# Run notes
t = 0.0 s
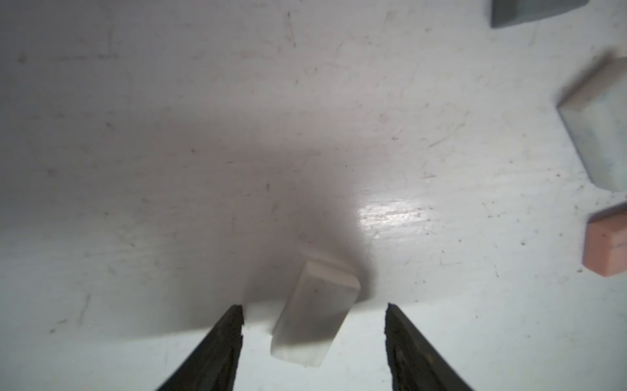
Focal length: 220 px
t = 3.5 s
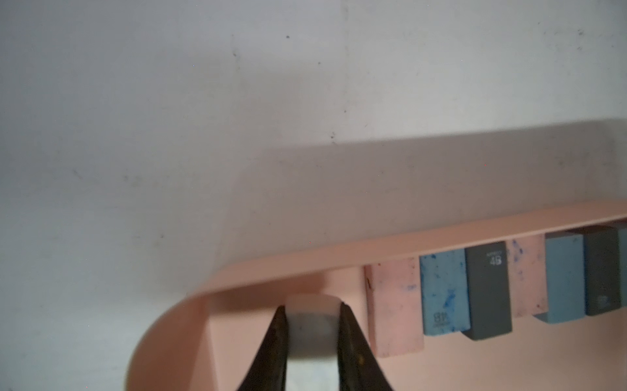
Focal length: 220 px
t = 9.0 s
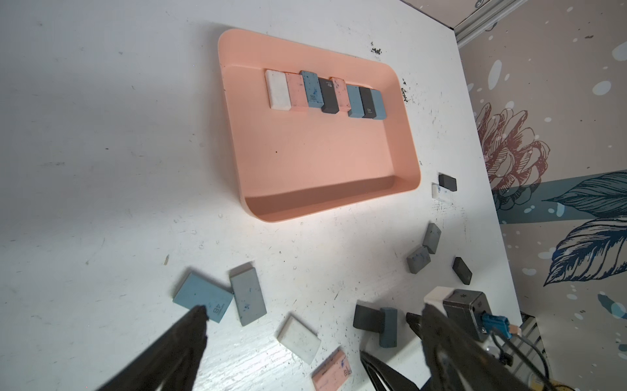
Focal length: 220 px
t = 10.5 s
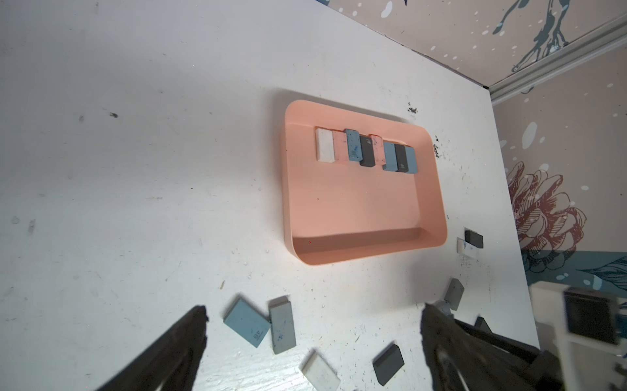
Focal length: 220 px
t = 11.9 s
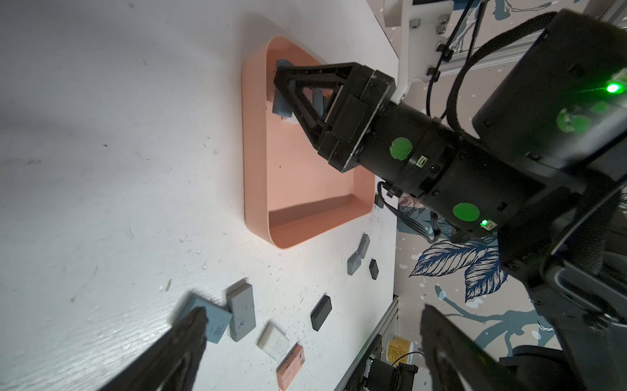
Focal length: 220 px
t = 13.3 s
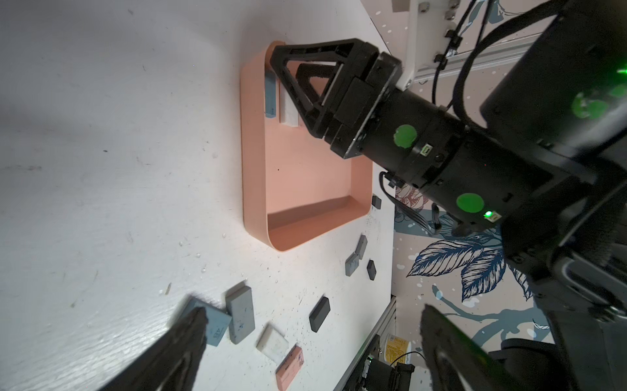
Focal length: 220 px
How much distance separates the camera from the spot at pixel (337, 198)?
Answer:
0.388 meters
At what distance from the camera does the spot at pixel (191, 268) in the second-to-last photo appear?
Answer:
0.182 meters
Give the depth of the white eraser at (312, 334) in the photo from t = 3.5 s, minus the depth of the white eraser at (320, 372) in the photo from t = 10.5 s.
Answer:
-0.169 meters
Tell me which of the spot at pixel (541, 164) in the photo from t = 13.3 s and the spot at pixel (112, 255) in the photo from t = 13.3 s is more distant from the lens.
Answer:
The spot at pixel (112, 255) in the photo from t = 13.3 s
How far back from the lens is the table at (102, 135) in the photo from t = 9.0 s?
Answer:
0.185 meters
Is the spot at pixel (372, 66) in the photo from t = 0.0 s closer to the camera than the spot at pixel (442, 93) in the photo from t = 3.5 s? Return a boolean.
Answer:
True
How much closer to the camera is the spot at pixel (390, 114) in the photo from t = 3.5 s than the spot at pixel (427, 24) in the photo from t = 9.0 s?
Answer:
0.410 meters
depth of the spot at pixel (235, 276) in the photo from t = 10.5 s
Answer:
0.238 meters
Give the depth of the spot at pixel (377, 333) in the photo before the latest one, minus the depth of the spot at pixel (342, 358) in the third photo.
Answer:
0.353 meters
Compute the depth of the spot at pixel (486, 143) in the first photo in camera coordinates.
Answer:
0.086 meters
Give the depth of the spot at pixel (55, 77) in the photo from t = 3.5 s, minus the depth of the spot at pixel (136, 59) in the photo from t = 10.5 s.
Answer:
-0.146 meters
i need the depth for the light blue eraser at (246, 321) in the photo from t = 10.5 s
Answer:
0.226 meters
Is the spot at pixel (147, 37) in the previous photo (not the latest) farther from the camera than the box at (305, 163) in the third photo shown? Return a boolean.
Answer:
False
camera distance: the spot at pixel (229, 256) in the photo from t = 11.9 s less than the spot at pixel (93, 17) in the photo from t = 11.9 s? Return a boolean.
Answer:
False
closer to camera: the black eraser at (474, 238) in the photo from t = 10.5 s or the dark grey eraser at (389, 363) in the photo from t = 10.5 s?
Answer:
The dark grey eraser
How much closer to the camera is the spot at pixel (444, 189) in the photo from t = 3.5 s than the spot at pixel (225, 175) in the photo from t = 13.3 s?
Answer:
0.088 meters
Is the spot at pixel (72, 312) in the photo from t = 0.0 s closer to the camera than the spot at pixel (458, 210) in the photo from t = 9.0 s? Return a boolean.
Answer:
True
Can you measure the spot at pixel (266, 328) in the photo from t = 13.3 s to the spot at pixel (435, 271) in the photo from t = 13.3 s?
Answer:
0.646 meters
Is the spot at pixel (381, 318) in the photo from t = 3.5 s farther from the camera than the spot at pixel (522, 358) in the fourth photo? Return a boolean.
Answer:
False
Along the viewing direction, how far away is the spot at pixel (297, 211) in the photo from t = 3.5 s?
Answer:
0.105 meters
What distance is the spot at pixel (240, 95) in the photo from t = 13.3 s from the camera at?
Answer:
0.212 meters
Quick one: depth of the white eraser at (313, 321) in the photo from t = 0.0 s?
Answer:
0.096 meters
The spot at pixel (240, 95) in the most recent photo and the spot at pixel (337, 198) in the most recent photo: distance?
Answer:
0.231 meters
